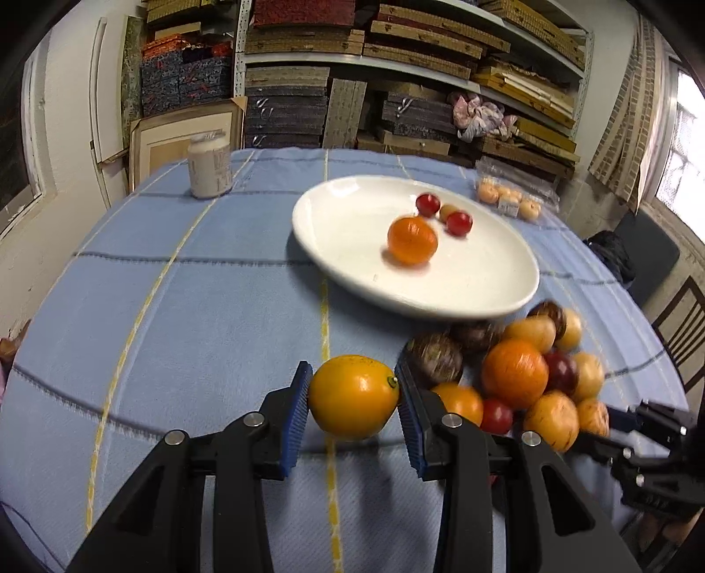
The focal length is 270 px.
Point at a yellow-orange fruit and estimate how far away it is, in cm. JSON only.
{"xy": [353, 397], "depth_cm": 9.5}
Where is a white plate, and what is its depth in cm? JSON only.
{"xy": [353, 247], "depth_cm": 26.0}
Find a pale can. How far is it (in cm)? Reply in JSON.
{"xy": [209, 165], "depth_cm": 29.6}
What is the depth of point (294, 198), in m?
0.345
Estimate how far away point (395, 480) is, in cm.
12.6
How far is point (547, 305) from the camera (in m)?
0.204
